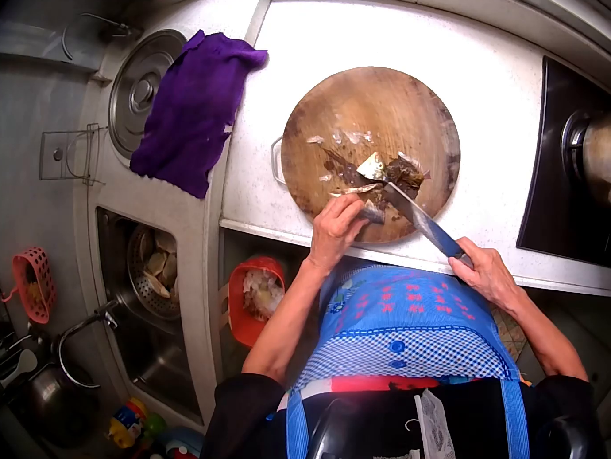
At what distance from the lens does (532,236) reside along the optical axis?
1.379 ft

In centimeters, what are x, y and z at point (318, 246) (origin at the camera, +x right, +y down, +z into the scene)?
(2.0, 2.7, 43.5)

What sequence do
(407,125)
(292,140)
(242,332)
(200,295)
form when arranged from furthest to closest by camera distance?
1. (242,332)
2. (200,295)
3. (292,140)
4. (407,125)

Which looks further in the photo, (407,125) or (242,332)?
(242,332)

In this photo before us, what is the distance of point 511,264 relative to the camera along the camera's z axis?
1.492 ft

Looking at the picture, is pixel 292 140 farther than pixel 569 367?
Yes

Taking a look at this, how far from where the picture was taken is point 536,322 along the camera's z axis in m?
0.27

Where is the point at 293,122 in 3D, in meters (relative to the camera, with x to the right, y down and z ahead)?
(-0.028, -0.194, 0.475)

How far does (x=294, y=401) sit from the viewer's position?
222 mm

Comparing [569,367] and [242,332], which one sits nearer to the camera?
[569,367]

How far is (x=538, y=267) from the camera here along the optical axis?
431 millimetres

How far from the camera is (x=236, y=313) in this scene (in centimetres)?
75.6

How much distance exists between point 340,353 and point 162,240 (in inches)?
29.05

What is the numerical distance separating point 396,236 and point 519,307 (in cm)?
25.1

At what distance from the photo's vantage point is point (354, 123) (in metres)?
0.45

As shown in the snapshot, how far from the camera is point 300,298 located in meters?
0.43

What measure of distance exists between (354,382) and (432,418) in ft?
0.26

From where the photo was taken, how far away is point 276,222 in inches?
22.22

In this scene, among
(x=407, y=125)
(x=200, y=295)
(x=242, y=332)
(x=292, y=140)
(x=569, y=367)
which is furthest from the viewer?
(x=242, y=332)

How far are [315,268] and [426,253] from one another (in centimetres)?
23.2

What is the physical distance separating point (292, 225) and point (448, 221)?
310 mm

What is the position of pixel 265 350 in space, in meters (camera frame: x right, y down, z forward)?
(-0.067, 0.179, 0.379)

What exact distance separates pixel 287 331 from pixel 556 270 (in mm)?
594
